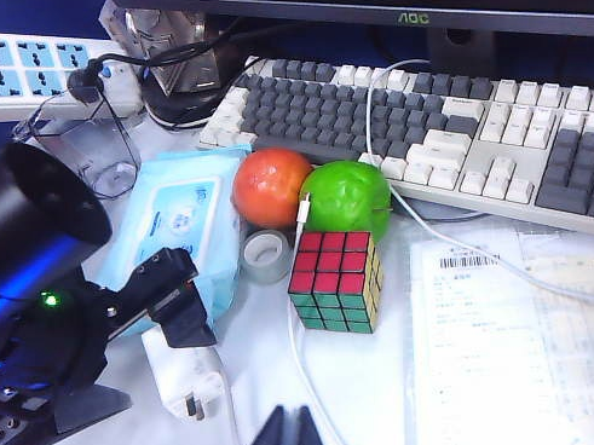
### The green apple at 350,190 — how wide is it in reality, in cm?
~7.8cm.

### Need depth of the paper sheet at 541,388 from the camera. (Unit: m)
~0.370m.

